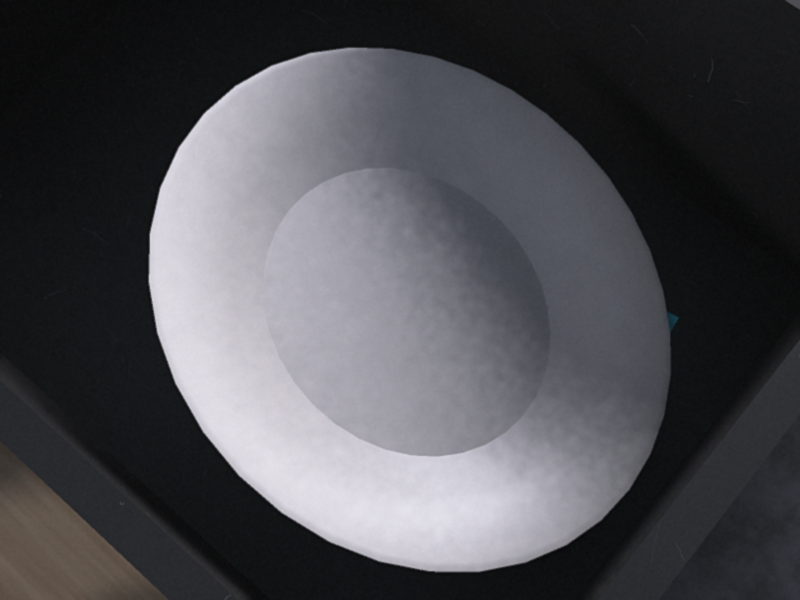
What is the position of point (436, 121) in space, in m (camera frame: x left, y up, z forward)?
(-0.015, 0.075, 0.474)

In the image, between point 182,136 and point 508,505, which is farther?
point 182,136

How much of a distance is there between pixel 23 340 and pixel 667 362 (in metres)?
0.301

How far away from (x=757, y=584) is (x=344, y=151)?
0.852ft

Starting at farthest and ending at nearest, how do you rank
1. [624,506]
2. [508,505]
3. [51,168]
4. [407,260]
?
[51,168] → [624,506] → [407,260] → [508,505]

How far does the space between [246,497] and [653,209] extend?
0.782 ft

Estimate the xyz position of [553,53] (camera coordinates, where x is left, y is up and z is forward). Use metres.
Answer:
(-0.073, 0.117, 0.535)

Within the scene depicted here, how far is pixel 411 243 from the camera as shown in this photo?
1.495 ft

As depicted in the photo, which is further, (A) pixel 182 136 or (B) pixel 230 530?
(A) pixel 182 136

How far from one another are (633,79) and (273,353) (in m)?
0.212

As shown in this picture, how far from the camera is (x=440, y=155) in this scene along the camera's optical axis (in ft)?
1.556

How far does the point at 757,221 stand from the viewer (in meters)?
0.525

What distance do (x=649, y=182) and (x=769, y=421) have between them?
0.231 metres

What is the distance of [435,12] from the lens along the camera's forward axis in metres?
0.587

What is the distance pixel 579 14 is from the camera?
494 millimetres

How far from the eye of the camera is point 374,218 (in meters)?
0.454

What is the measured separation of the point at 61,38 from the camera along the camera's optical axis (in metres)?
0.584

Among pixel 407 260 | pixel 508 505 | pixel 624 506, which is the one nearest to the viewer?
pixel 508 505

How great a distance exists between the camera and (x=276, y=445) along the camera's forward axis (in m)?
0.389

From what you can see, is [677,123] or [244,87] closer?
[244,87]

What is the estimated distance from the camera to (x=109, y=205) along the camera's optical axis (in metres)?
0.564

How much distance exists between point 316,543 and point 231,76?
0.801 ft

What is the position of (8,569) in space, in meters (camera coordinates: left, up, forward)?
(0.176, -0.122, 0.510)
